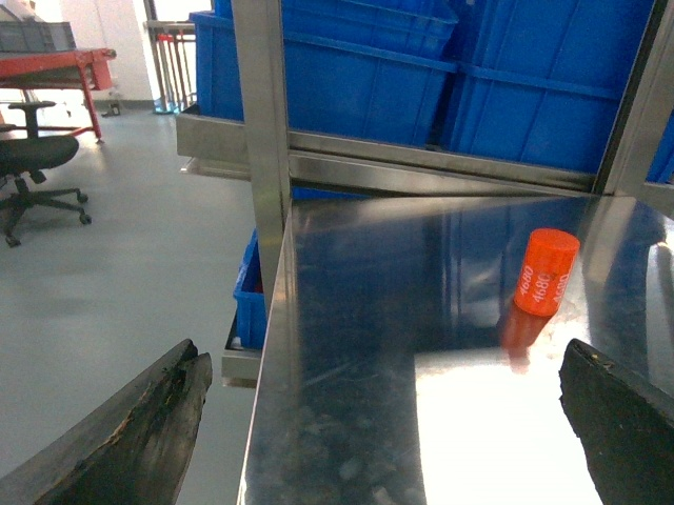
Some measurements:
**Please, the length of the capacitor?**
94 mm

**Report the depth value at the capacitor.**
426 mm

